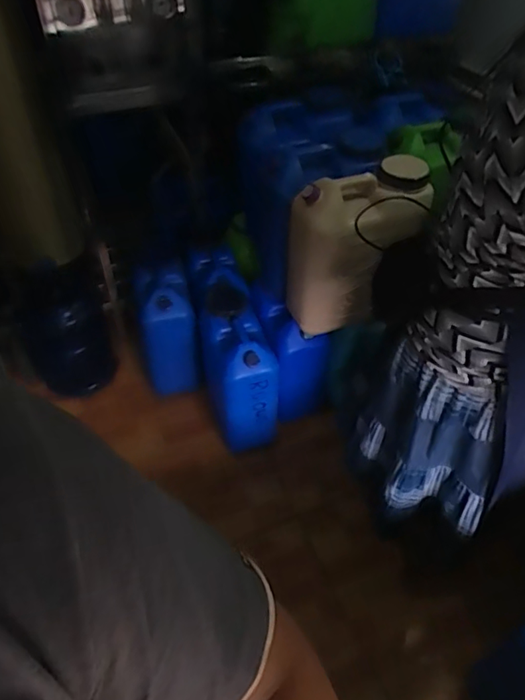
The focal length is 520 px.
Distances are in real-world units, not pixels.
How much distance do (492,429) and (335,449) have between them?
66.0 centimetres

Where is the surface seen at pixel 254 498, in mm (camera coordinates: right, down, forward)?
(-26, 461, 1615)

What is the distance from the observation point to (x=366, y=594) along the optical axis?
139.5 centimetres

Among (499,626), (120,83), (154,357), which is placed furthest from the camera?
(154,357)

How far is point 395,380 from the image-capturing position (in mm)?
1055

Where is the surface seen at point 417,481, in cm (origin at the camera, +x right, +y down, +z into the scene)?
(32.6, 27.6, 109.5)

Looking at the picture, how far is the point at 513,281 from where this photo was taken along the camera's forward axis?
2.556 ft

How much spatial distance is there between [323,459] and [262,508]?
9.79 inches

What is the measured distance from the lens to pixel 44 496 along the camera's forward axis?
0.176m

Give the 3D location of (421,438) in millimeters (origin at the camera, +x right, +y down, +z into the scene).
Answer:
(311, 173, 1017)

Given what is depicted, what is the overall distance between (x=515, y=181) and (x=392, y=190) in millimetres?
650

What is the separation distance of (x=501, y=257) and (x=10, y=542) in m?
0.750

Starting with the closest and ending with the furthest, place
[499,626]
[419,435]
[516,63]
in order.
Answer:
[516,63] < [419,435] < [499,626]

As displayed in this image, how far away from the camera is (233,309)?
1.608 metres

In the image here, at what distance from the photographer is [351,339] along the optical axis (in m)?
1.500

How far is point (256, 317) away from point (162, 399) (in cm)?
52.8

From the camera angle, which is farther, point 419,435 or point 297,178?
point 297,178

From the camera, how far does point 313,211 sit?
1322mm

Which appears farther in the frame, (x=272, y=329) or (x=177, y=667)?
(x=272, y=329)

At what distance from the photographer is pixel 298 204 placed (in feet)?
4.335

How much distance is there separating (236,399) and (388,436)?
1.688 ft

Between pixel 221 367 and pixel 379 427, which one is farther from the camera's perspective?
pixel 221 367

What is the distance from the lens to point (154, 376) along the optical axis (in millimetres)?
1921
